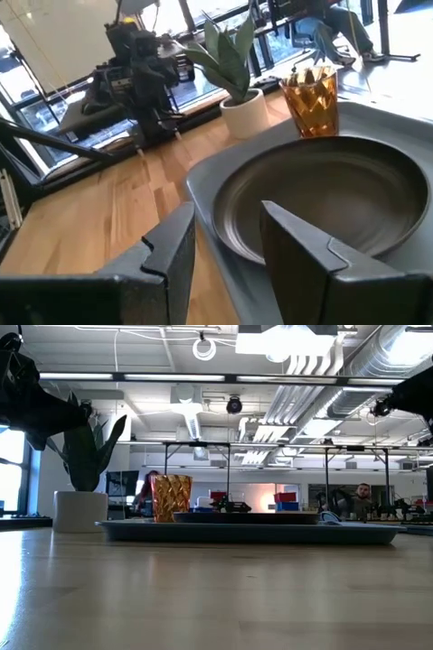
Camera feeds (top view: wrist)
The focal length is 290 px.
Q: How much reach is still needed along the approach axis to get level with the plate seen at (325, 203)?
a) 345 mm b) 166 mm c) 496 mm d) 239 mm
A: d
Q: left or right of the gripper, the plate seen at (325, 203)?
a) left b) right
A: b
